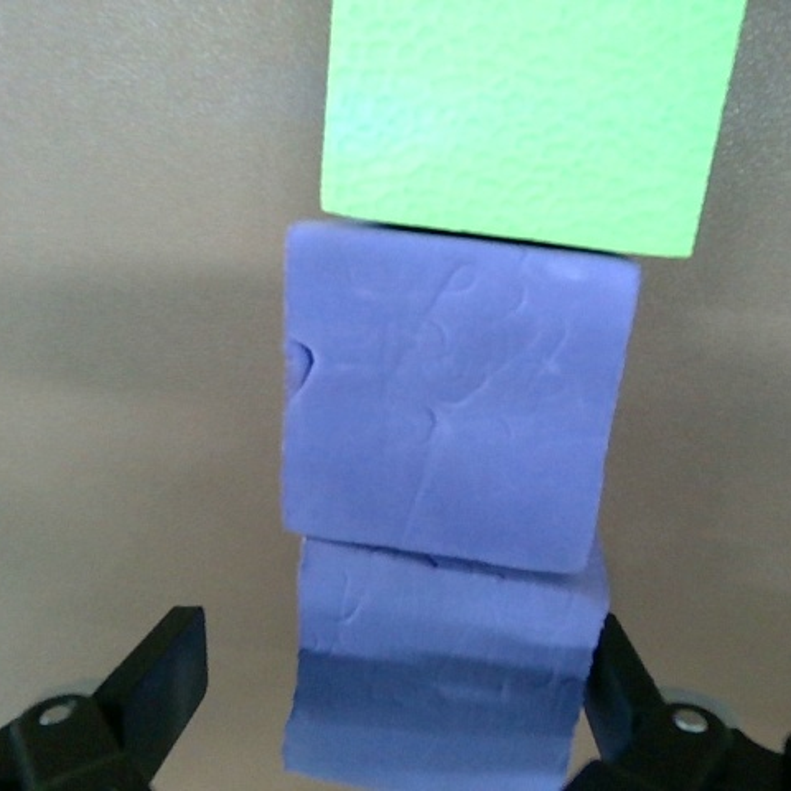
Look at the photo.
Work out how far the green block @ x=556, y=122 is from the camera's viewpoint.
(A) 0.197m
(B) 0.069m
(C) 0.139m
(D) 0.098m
(D)
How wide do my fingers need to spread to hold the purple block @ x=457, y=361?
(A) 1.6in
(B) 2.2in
(B)
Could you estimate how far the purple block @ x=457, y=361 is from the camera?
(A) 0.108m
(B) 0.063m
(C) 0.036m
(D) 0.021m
(A)
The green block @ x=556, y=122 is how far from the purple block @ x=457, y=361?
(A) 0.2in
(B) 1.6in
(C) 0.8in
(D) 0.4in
(B)
